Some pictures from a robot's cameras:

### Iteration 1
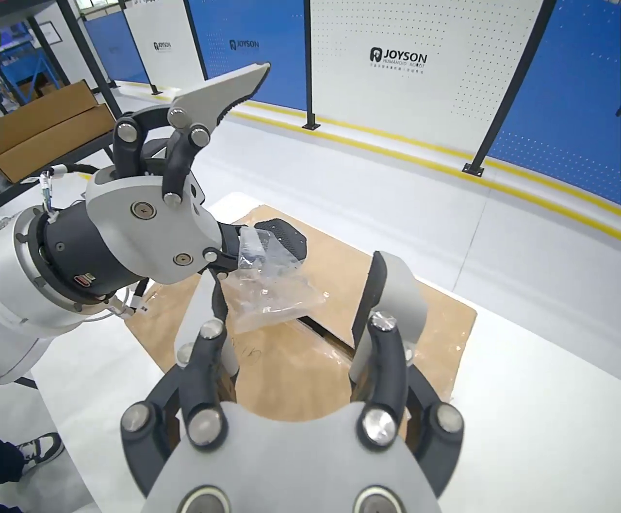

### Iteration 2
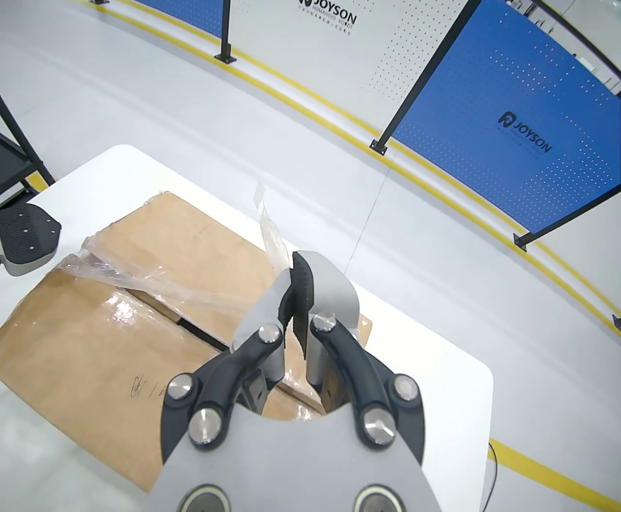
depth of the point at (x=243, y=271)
Roughly 27.6 cm.
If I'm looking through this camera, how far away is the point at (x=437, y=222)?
Roughly 169.2 cm.
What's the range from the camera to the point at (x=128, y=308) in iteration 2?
Roughly 22.2 cm.
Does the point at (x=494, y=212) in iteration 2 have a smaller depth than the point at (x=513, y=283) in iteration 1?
Nope.
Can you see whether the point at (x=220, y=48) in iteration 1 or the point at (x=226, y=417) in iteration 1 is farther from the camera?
The point at (x=220, y=48) in iteration 1.
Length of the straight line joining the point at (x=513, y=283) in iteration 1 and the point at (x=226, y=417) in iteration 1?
Roughly 151.0 cm.
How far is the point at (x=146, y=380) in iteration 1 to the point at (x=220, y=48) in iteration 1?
Roughly 299.6 cm.
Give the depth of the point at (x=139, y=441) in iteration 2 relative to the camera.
Roughly 18.6 cm.
